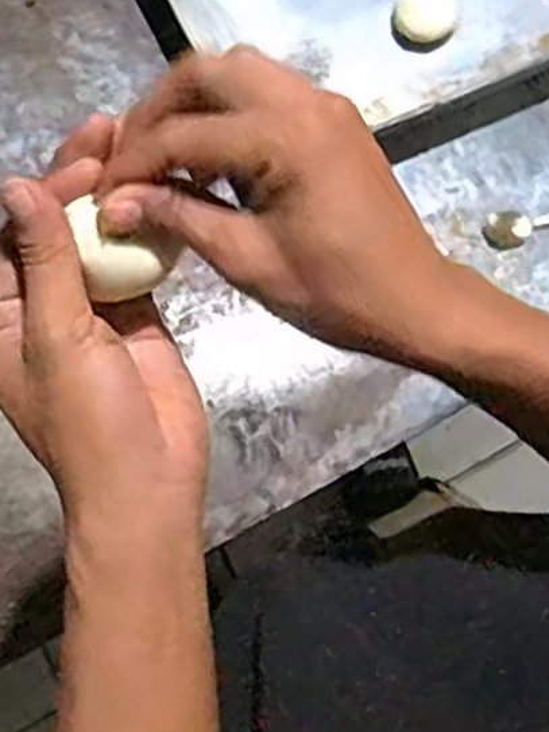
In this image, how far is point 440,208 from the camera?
0.788 meters

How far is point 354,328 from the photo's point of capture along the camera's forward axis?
0.340 meters

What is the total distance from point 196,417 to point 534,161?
1.783 feet

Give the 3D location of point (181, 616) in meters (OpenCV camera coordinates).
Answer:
(-0.035, 0.091, 0.348)

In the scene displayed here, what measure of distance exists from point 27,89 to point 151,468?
0.548 m

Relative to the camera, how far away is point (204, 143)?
32.1cm

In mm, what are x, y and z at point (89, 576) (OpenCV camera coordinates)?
(-67, 75, 336)

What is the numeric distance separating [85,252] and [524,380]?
0.558 feet

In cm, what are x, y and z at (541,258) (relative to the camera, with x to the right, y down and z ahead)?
(22.5, -9.4, 79.1)

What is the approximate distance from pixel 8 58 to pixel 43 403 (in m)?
0.559

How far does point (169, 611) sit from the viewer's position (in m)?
0.342

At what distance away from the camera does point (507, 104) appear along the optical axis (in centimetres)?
77.3

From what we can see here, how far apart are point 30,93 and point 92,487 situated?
549 mm

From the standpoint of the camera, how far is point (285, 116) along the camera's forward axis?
0.318 metres

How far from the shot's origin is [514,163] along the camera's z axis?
31.39 inches

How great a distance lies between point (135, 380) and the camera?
343mm

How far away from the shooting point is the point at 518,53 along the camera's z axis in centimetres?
82.4

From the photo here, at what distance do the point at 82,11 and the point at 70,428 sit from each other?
0.585 meters
